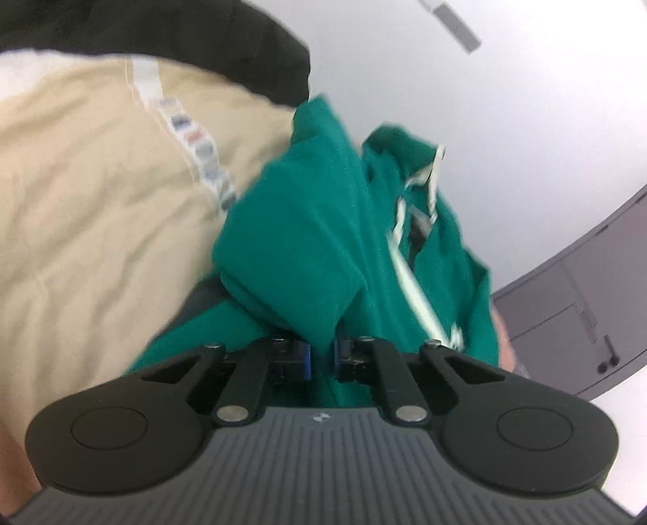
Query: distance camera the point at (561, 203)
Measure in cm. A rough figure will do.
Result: 123 cm from the camera.
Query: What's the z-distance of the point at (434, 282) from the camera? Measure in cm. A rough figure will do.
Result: 38 cm.
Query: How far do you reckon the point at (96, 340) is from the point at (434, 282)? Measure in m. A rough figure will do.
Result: Approximately 0.38 m.
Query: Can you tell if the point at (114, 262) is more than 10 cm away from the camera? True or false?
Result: True.
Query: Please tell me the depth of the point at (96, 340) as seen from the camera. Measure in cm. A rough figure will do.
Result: The depth is 11 cm.
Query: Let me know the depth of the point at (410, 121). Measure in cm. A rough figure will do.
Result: It's 126 cm away.
